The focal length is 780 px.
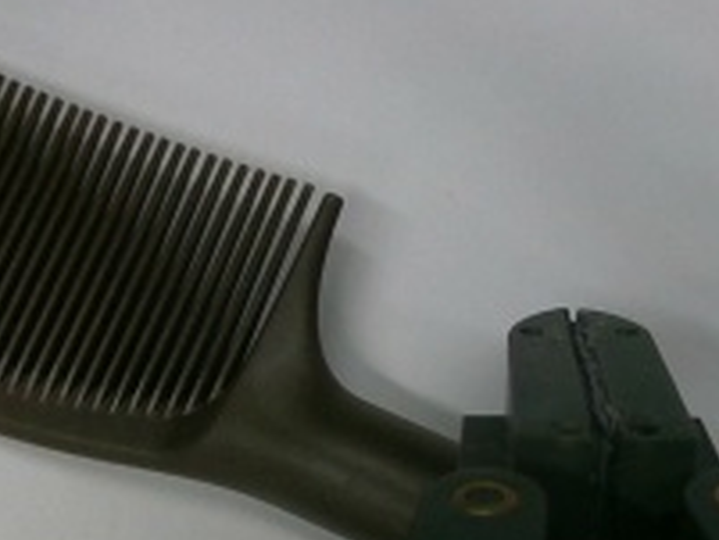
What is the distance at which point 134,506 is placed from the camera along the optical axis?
128mm

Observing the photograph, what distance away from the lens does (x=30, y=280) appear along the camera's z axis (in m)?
0.122

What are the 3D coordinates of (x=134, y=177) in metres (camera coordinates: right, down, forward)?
(-0.035, -0.015, 0.135)

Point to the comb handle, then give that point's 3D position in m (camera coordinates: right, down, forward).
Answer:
(345, 477), at (-0.002, 0.026, 0.099)

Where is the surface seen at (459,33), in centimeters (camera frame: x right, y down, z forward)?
(1.7, -3.9, 13.1)

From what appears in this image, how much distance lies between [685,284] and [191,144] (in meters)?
0.084

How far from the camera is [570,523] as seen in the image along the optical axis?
72 millimetres

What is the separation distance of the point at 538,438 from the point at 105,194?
0.290 ft

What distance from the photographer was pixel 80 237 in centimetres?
12.6

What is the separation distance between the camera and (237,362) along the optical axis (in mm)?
118

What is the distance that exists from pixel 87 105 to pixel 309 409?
6.9 cm

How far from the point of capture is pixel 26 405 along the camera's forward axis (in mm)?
130

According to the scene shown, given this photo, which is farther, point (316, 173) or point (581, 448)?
point (316, 173)

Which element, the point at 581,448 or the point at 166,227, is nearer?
the point at 581,448

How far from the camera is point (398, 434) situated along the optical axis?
3.92 inches

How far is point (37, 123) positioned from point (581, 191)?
8.9 cm

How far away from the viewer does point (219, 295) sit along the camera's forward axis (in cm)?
12.8
